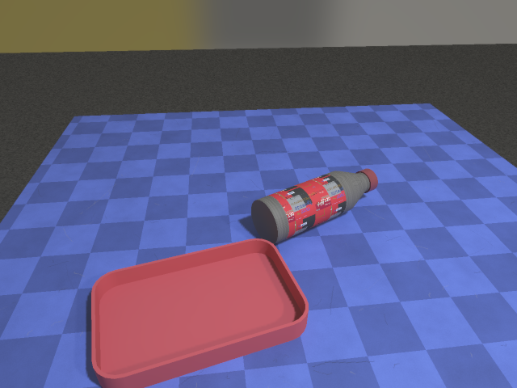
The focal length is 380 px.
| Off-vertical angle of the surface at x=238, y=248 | 1° |
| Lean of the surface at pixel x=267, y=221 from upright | 0° |
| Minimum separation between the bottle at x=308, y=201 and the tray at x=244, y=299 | 0.009 m |
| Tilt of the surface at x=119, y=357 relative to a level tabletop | 0° |
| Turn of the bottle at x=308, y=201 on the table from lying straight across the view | 34° |
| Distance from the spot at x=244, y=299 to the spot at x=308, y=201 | 0.129 m |
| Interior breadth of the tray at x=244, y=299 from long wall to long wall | 0.109 m |
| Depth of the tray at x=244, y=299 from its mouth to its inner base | 0.018 m |
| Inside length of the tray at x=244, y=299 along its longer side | 0.176 m |
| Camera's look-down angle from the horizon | 34° |
